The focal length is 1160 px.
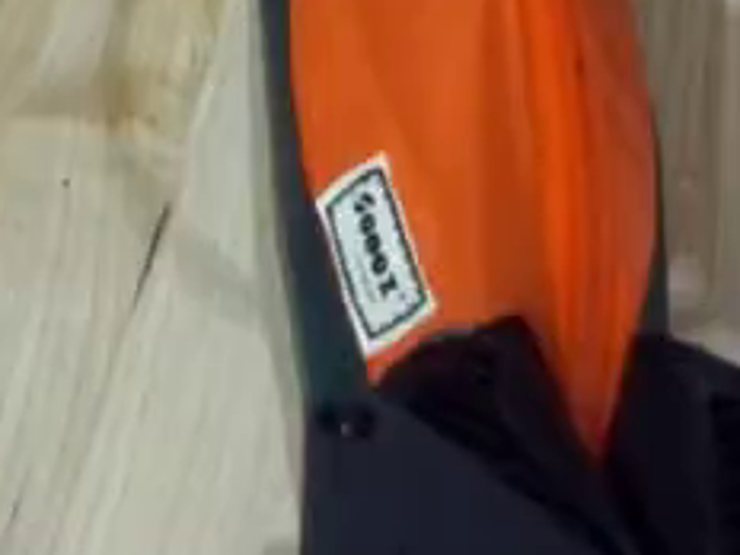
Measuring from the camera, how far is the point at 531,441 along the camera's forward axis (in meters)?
0.16

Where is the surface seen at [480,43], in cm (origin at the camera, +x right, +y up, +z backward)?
(1.8, 4.0, -19.8)

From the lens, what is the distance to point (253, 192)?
0.959 feet

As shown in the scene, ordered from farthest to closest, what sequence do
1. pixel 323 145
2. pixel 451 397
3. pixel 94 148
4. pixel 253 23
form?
pixel 253 23 > pixel 94 148 > pixel 323 145 > pixel 451 397

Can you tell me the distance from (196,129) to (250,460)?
0.301ft

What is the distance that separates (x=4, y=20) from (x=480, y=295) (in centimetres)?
18.3

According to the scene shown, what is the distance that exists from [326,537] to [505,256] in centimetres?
6.4

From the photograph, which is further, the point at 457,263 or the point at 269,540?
the point at 269,540

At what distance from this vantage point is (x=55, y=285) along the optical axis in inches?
10.86

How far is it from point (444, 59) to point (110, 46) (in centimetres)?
13.9

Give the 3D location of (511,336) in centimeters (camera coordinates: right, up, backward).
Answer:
(2.1, -0.9, -17.9)

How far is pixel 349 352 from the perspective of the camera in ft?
0.72

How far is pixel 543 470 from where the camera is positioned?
0.16 m

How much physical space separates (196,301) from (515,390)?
0.405 ft

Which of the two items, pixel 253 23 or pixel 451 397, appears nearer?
pixel 451 397

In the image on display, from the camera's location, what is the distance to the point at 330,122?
0.727ft

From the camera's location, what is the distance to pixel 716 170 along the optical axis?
1.006 ft

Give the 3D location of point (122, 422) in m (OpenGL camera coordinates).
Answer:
(-0.056, -0.033, -0.261)

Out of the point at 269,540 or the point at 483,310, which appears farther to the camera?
the point at 269,540

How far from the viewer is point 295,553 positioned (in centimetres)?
25.0

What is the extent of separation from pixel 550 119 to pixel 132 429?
124 mm

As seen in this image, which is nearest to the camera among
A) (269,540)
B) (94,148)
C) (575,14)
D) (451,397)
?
(451,397)

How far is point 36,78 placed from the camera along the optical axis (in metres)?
0.30
